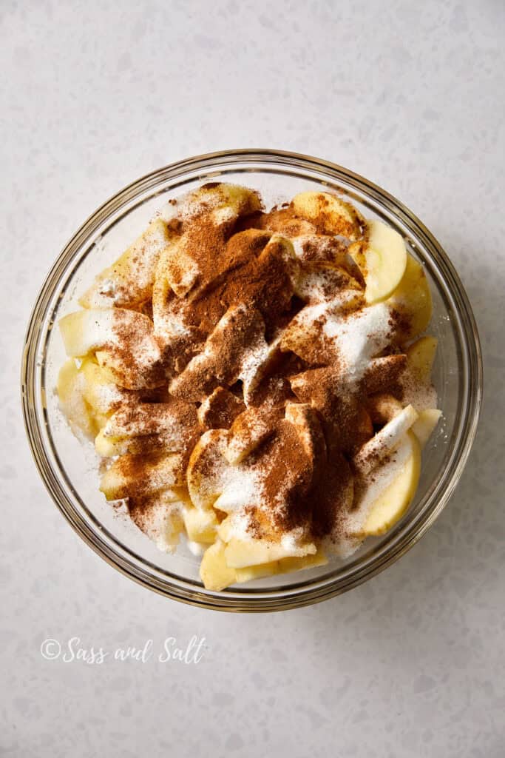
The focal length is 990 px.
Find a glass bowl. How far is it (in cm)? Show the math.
Location: (79, 461)
Opposite edges: (26, 427), (476, 332)
Size in pixels = sqrt((476 - 26)**2 + (427 - 332)**2) = 460 px
Real size ~ 25.2 cm
Distance = focal length * real size / size in pixels = 990 * 25.2 / 460 = 54.2 cm
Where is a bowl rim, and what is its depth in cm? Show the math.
Location: (252, 596)
Opposite edges: (237, 152), (263, 611)
Size in pixels = sqrt((263 - 237)**2 + (611 - 152)**2) = 460 px
Real size ~ 24.8 cm
Distance = focal length * real size / size in pixels = 990 * 24.8 / 460 = 53.4 cm
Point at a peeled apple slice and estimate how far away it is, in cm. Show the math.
Location: (395, 491)
Opposite edges: (373, 536), (418, 442)
Size in pixels = sqrt((418 - 373)**2 + (536 - 442)**2) = 104 px
Real size ~ 5.1 cm
Distance = focal length * real size / size in pixels = 990 * 5.1 / 104 = 48.5 cm
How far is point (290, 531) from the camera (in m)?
0.468
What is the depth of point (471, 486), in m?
0.562
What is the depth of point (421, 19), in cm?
56.2
